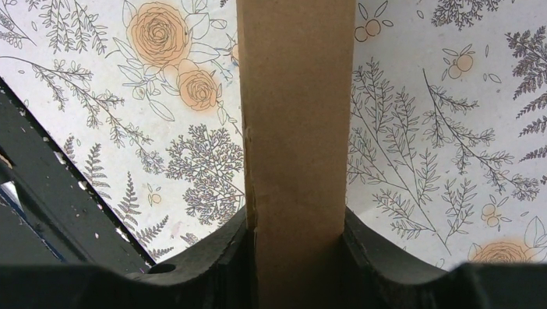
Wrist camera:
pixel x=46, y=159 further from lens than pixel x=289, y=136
Yep.
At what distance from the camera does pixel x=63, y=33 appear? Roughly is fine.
Around 23 cm.
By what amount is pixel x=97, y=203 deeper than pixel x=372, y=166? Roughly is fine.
Around 4 cm.
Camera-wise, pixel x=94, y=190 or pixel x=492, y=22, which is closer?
Pixel x=492, y=22.
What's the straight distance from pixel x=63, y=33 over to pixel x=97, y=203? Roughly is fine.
Around 12 cm.
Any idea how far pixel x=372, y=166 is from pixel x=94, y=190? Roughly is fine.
Around 21 cm.
